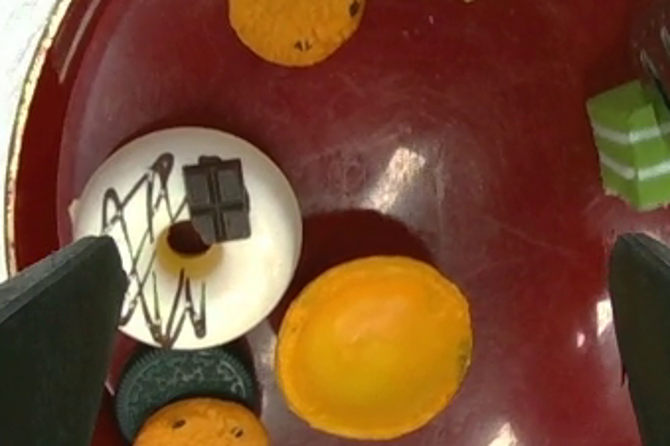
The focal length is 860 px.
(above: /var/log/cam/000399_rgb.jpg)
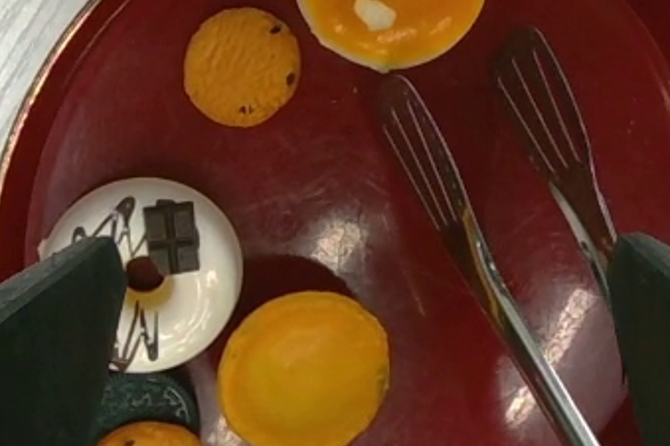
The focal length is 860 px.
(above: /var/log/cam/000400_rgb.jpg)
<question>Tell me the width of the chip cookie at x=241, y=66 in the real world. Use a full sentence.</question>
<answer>To fit around the chip cookie at x=241, y=66, the fingers should spread 1.6 inches.</answer>
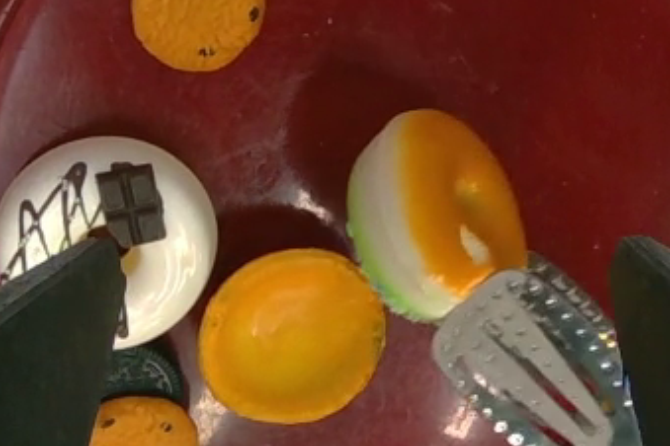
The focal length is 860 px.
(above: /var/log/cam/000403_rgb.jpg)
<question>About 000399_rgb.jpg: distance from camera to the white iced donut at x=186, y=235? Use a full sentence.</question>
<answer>The white iced donut at x=186, y=235 is at a depth of 9.8 inches.</answer>
